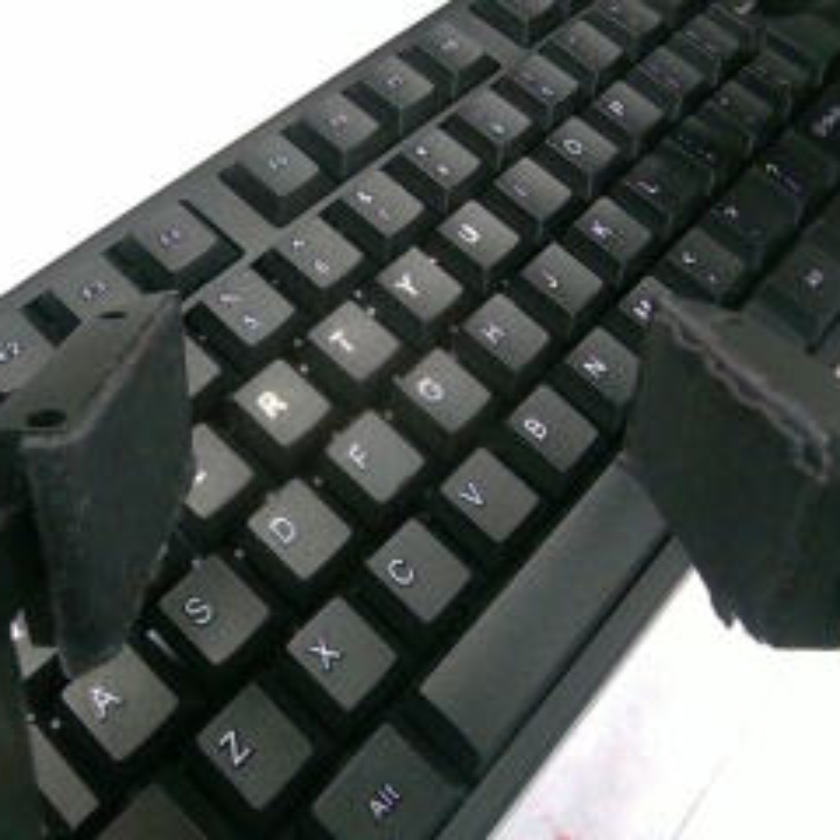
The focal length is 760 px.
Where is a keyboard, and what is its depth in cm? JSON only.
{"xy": [771, 215], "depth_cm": 17.0}
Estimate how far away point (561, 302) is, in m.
0.153
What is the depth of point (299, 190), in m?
0.158
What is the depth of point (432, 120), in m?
0.173
